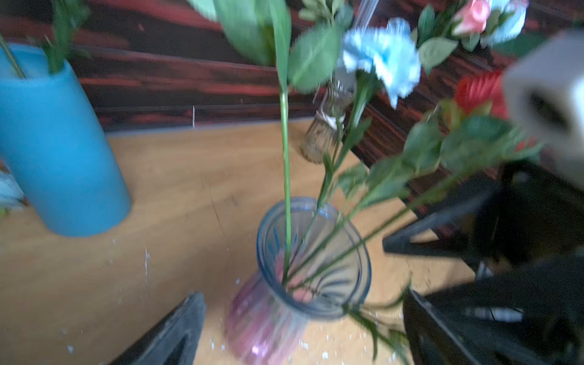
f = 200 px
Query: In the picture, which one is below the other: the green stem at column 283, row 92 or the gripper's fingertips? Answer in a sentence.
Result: In the picture, the gripper's fingertips are below the green stem at column 283, row 92.
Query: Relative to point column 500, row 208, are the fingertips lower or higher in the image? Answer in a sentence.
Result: In the image, the fingertips appear lower than point column 500, row 208.
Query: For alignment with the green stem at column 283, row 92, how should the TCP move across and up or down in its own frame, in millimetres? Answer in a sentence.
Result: The in-plane displacement from the gripper axis to the green stem at column 283, row 92 amounts to 12 millimetres left and 77 millimetres up.
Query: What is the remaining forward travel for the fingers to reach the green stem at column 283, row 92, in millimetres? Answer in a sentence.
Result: Along the tool axis, the green stem at column 283, row 92 sits beyond the tool tip by 101 millimetres.
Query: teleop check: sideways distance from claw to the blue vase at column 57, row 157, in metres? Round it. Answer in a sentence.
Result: With respect to the gripper tips, the lateral displacement of the blue vase at column 57, row 157 is 0.25 metres left.
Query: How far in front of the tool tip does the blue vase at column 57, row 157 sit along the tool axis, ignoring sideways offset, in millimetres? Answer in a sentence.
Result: The forward offset of the blue vase at column 57, row 157 from the gripper's fingertips along the gripper's pointing direction is 143 millimetres.
